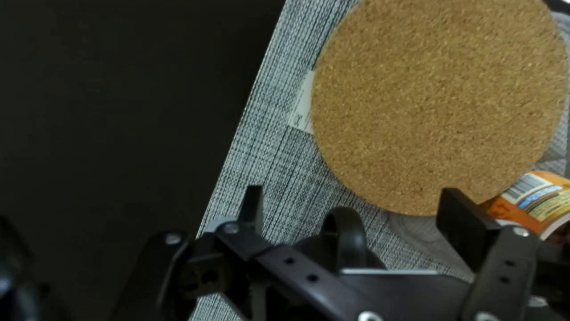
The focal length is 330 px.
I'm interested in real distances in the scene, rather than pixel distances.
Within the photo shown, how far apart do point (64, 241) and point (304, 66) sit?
0.820ft

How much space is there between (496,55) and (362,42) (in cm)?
9.0

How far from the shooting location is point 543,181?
0.237 metres

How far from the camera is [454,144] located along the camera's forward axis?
9.37 inches

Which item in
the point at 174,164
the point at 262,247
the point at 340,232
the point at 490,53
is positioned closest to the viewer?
the point at 262,247

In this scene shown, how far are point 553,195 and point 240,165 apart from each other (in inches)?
8.73

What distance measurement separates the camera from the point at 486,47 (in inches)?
8.60

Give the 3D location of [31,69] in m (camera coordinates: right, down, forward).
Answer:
(-0.180, -0.066, 0.232)

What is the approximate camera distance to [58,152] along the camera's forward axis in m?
0.254

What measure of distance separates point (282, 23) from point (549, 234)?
22.2 cm

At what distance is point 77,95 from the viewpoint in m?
0.239

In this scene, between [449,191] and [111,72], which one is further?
[111,72]

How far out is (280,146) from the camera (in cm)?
25.5

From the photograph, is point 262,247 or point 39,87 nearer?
point 262,247

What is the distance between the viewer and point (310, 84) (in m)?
0.239

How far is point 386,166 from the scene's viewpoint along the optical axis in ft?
0.804

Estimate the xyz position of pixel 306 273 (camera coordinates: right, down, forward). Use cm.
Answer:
(0.5, 2.9, 8.6)

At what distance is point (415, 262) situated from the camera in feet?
0.960

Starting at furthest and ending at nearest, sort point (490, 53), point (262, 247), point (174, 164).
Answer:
1. point (174, 164)
2. point (490, 53)
3. point (262, 247)

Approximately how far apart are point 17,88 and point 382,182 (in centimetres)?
27.7

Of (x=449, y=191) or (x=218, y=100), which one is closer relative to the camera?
(x=449, y=191)

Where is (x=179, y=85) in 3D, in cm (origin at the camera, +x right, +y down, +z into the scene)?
(-7.8, -5.6, 23.8)

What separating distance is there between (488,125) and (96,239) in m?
0.325
